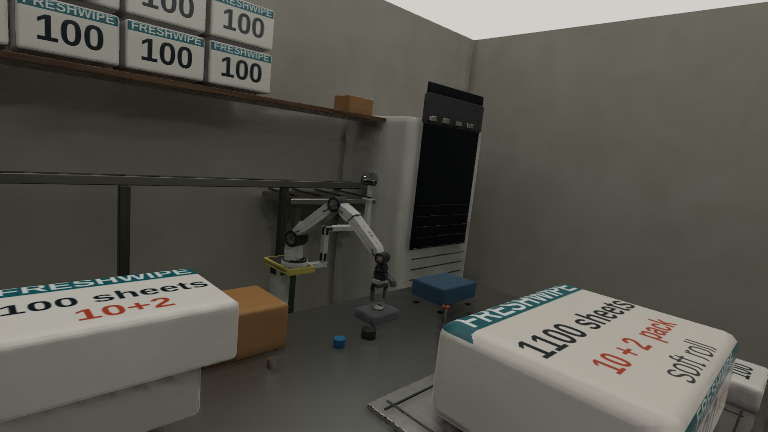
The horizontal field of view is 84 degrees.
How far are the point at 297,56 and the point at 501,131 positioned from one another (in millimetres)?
2124

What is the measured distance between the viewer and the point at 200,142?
104.89 inches

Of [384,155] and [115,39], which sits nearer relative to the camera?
[115,39]

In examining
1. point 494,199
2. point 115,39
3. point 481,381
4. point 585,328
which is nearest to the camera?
point 481,381

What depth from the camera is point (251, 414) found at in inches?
49.05

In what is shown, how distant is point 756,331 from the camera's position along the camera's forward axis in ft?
9.375

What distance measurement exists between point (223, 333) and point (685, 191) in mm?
3382

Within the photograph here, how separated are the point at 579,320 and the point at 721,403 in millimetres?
482

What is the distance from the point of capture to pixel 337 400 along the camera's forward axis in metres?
1.358

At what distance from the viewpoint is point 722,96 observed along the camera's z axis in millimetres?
2945

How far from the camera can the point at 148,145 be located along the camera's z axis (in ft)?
8.089

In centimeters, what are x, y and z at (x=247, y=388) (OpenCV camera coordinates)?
(-43.9, 55.5, 137.2)

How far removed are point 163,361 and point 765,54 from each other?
3754 millimetres

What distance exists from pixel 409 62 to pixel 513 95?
106.8 cm

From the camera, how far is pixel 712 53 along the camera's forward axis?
2.977 meters

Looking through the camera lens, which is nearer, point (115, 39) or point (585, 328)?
point (585, 328)

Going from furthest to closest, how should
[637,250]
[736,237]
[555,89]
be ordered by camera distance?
[555,89] → [637,250] → [736,237]

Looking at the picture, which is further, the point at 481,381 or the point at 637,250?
the point at 637,250

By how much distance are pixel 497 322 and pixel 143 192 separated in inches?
85.48

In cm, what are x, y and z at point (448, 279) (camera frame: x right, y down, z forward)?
(35.5, 35.0, 235.1)

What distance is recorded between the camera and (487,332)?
1204 mm

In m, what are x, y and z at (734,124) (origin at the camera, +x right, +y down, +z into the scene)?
(2.386, -0.623, 2.904)

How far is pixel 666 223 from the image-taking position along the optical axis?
3.206m
